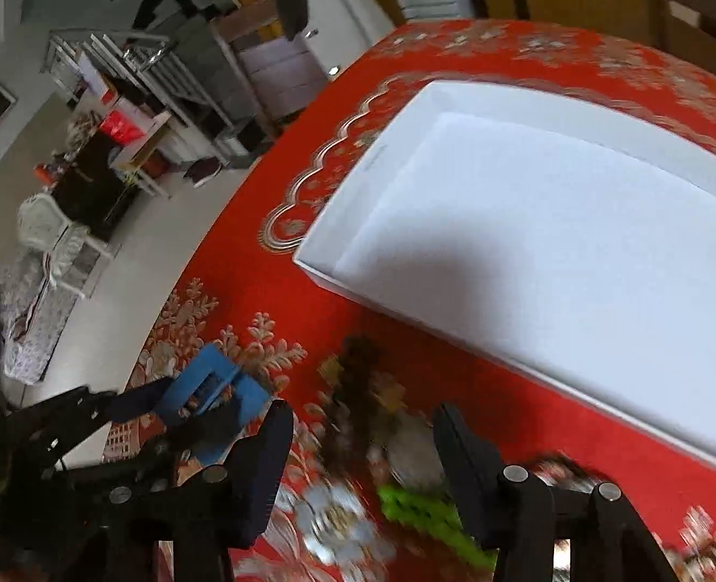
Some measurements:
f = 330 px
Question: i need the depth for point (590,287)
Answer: 15.1 cm

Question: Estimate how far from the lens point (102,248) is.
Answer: 227.1 cm

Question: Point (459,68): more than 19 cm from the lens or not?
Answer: Yep

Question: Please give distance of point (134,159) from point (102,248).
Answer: 93.0 cm

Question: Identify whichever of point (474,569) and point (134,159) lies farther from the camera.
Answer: Point (134,159)

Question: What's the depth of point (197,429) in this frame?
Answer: 14.6 cm

